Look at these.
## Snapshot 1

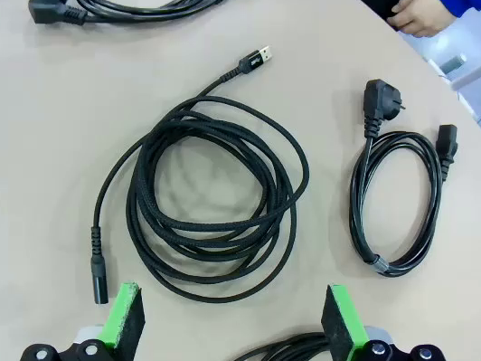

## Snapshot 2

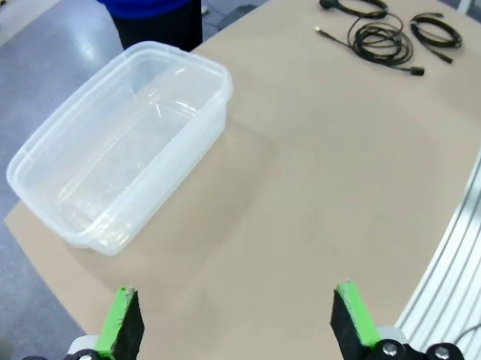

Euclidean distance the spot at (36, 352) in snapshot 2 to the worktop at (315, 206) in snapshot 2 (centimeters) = 141.5
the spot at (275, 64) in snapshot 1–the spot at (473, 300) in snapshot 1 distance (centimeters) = 34.6
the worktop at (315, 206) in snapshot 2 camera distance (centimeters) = 49.9
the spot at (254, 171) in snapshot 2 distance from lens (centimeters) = 53.4
